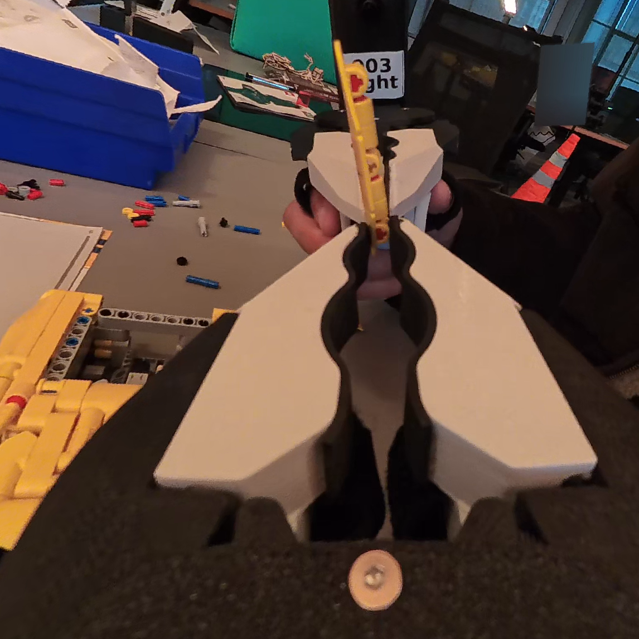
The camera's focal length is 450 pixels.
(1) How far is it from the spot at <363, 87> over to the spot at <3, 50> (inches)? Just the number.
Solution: 15.6
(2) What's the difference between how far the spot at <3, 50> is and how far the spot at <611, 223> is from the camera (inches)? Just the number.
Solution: 2.0
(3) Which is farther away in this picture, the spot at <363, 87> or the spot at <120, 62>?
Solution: spot at <120, 62>
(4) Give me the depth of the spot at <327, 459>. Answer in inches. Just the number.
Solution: 2.9
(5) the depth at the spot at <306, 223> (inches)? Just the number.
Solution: 10.1
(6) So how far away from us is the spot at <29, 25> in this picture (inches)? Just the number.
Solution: 17.0
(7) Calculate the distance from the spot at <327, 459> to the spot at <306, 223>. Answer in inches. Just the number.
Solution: 7.8
